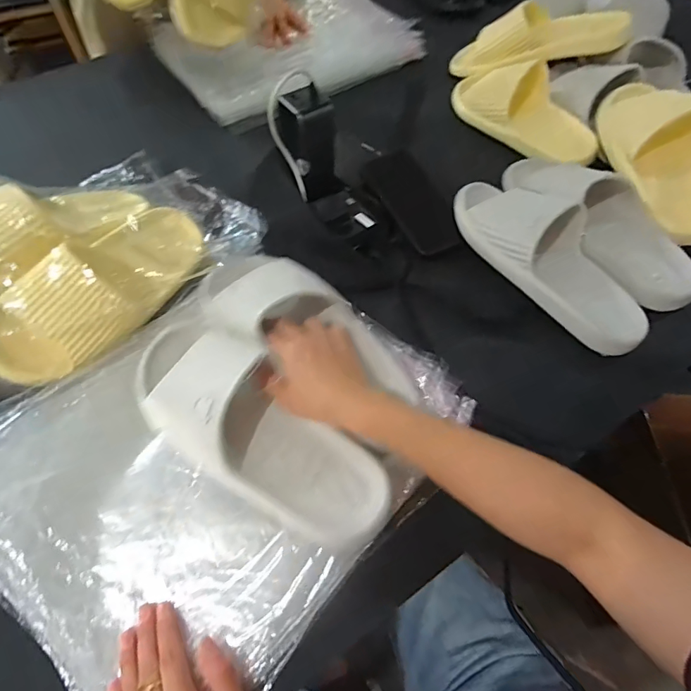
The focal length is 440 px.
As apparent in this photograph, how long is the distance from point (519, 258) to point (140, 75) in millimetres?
803

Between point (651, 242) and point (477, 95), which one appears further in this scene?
point (477, 95)

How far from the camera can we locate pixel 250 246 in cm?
53.3

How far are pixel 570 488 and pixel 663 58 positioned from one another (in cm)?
79.8

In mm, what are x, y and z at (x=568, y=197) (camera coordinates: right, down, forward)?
(257, -168, 539)

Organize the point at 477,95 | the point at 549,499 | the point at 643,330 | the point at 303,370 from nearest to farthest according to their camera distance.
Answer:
the point at 549,499, the point at 303,370, the point at 643,330, the point at 477,95

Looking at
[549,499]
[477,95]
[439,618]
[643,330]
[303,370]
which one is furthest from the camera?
[477,95]

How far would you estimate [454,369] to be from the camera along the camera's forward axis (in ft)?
1.619

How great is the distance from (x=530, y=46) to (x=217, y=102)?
492 millimetres

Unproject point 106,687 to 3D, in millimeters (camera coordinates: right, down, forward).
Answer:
(-182, 261, 298)

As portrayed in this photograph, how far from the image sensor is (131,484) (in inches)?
15.03

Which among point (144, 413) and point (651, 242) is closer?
point (144, 413)

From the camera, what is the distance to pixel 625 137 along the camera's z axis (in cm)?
63.9

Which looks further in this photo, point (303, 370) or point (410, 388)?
point (410, 388)

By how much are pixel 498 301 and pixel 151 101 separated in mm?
786

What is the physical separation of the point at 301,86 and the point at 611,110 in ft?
1.478

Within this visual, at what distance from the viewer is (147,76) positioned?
876mm

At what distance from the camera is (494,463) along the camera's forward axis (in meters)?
0.342

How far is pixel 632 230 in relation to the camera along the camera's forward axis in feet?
1.844

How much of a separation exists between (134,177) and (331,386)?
468mm

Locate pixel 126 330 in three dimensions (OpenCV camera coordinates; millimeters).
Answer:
(-235, -14, 460)

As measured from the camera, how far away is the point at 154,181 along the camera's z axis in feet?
2.072

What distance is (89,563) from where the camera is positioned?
0.339m
